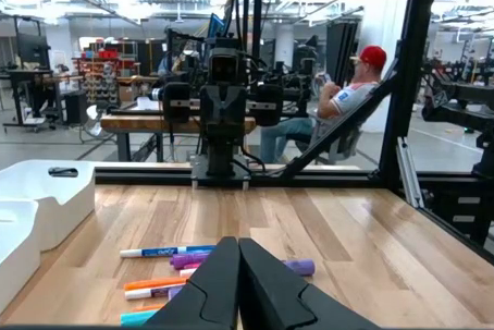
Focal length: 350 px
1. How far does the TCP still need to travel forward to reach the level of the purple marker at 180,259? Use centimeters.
30.3
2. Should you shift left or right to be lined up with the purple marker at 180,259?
left
